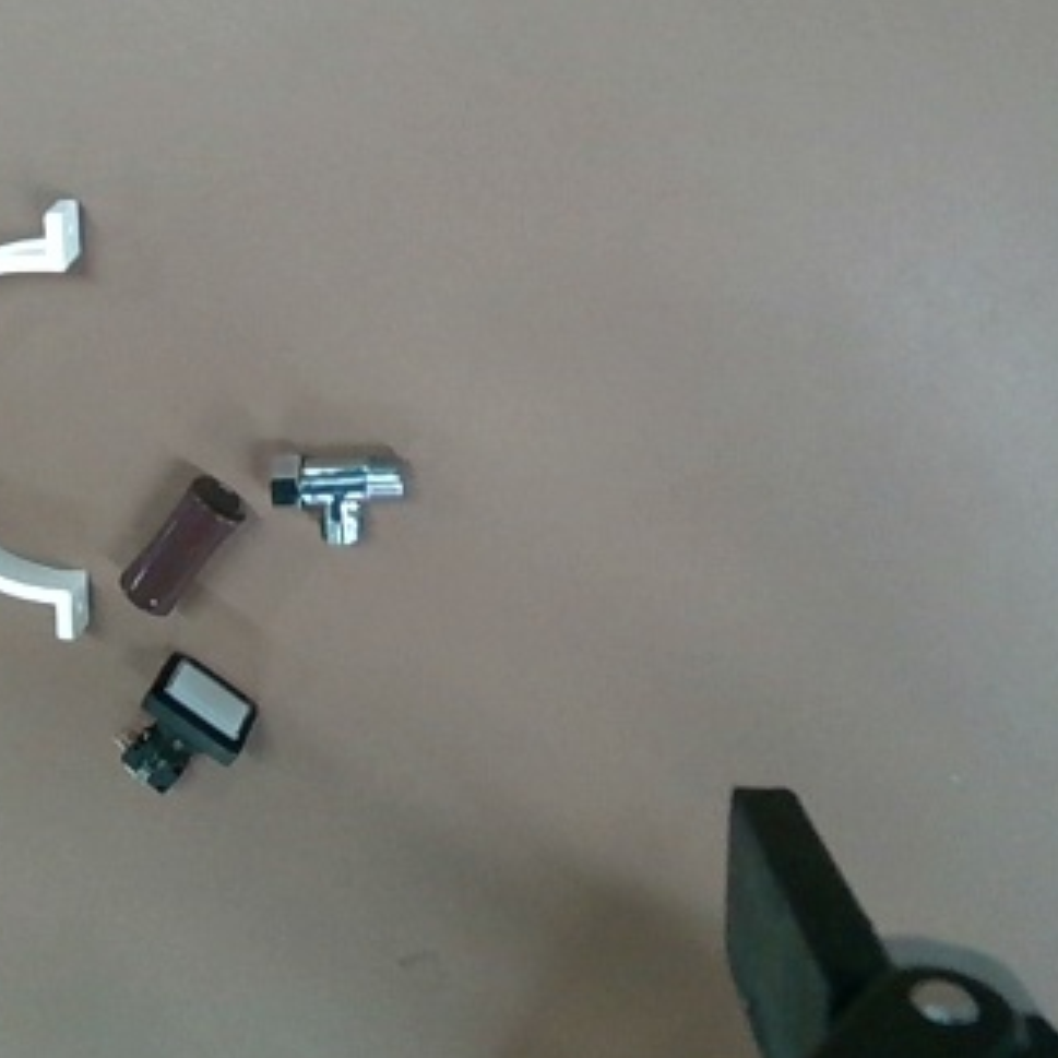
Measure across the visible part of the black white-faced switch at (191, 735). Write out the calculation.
Physical span ≈ 4.8 cm
Opposite edges: (144, 704), (231, 762)
Span in the image = √((231 - 144)² + (762 - 704)²) = 105 px
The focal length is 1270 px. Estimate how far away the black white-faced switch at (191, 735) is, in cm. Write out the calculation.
Distance from the camera = focal length · physical span / span in the image = 1270 · 4.8 / 105 = 58.1 cm
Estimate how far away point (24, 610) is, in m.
0.606
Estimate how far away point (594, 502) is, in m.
0.574
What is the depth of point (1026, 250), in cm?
53.4
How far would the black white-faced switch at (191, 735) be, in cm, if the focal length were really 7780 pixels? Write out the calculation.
Distance from the camera = focal length · physical span / span in the image = 7780 · 4.8 / 105 = 355.7 cm
